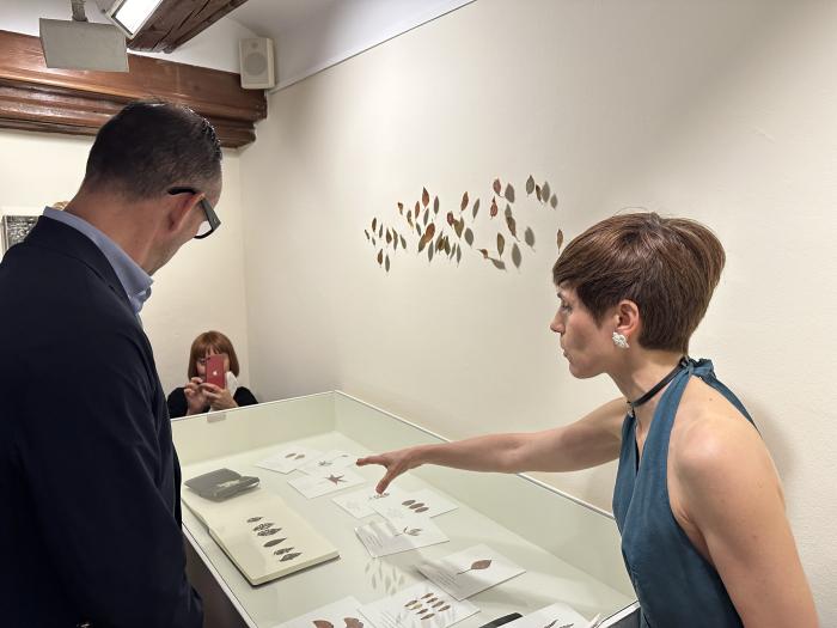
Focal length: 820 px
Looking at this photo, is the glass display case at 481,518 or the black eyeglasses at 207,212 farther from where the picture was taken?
The glass display case, I'd say.
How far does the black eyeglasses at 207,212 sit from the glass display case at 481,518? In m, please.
Close to 0.997 m.
